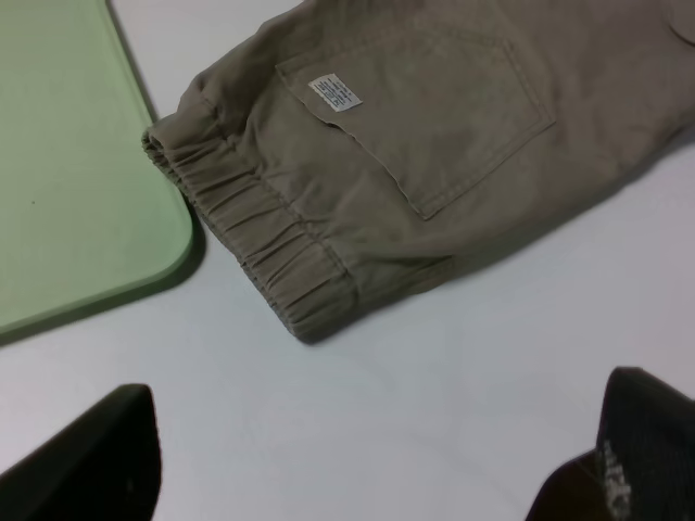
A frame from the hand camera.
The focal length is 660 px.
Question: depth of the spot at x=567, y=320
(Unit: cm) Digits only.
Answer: 39.0

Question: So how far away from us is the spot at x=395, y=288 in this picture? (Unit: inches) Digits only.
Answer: 15.0

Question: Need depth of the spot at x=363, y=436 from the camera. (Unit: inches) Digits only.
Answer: 13.7

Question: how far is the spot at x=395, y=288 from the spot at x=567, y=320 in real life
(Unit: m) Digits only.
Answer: 0.103

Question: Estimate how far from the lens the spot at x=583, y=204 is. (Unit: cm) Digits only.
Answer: 43.3

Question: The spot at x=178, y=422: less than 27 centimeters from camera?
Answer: no

